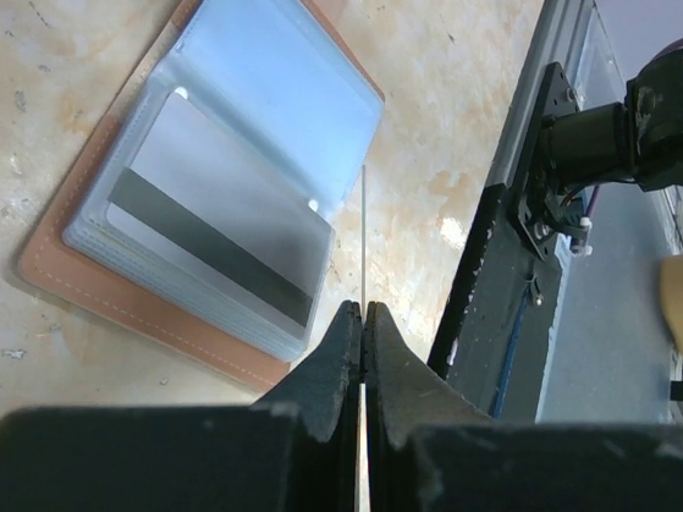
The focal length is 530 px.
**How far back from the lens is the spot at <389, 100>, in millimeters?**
That's 291 millimeters.

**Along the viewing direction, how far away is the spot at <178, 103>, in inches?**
I'd say 7 inches.

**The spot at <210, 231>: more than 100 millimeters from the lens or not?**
Yes.

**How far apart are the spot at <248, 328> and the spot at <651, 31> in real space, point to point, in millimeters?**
The distance is about 684 millimeters.

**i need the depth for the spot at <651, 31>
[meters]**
The depth is 0.63 meters.

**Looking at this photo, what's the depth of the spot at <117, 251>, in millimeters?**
The depth is 156 millimeters.

